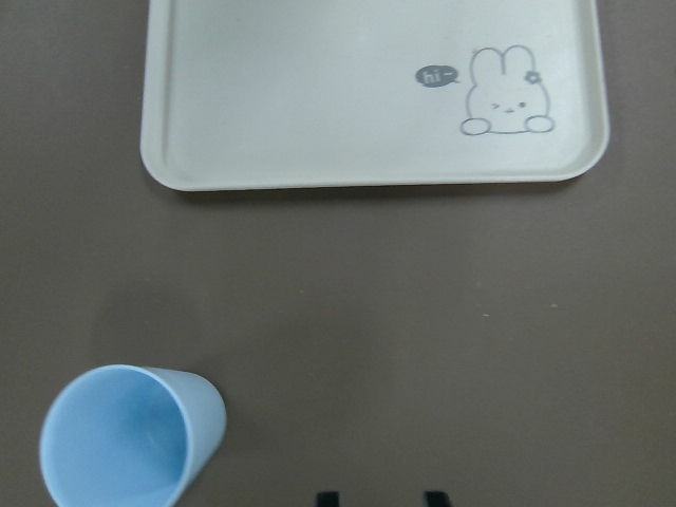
Query: What depth would a depth sensor at the camera report for pixel 343,171?
Result: 12.9 inches
Query: What's the z-distance of pixel 110,97 from the camera?
Result: 14.0 inches
Query: What distance is pixel 193,251 from the camera at?
Result: 13.0 inches
Query: Give an estimate of the distance between pixel 193,251 and pixel 343,171.
Result: 4.5 inches
